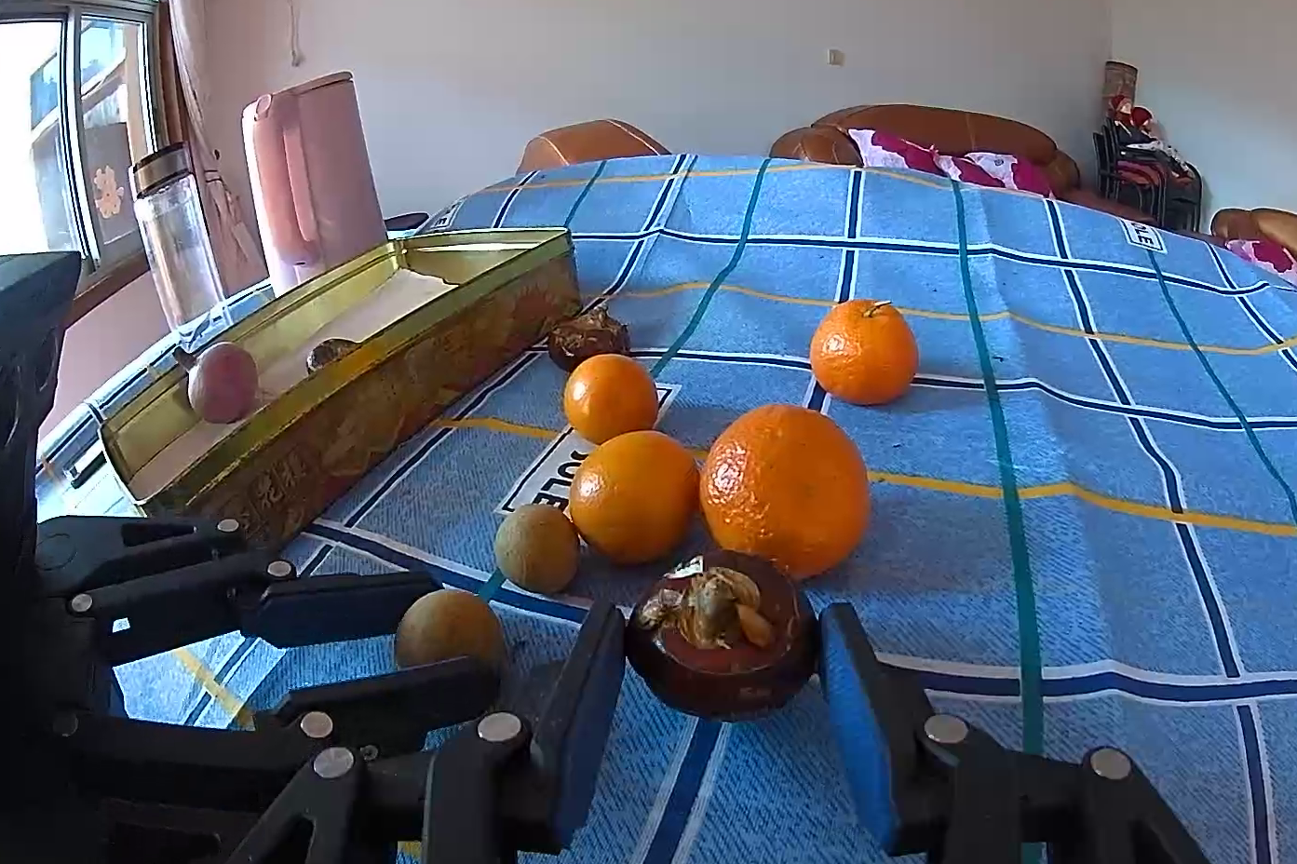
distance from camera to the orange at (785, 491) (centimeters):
14
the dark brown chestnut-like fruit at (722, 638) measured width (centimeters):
4
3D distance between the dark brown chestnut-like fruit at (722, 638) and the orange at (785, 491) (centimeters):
5
